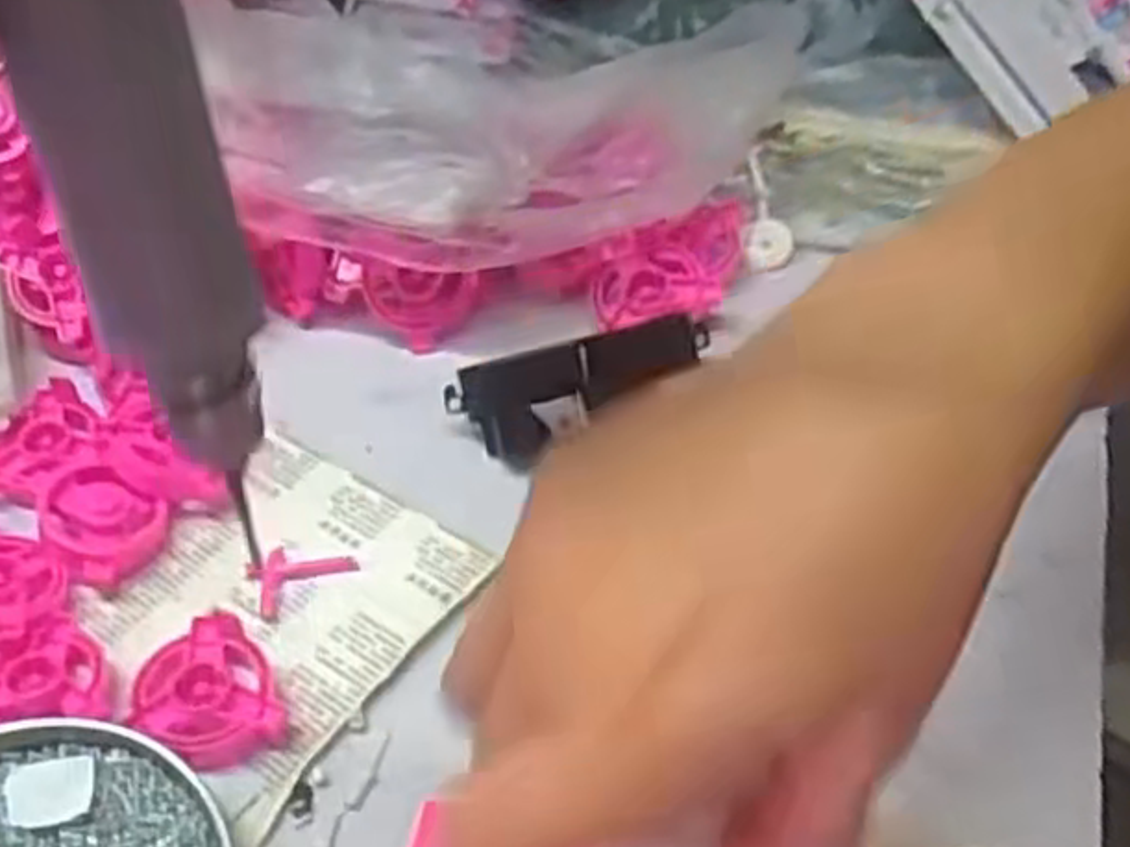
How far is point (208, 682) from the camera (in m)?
0.423
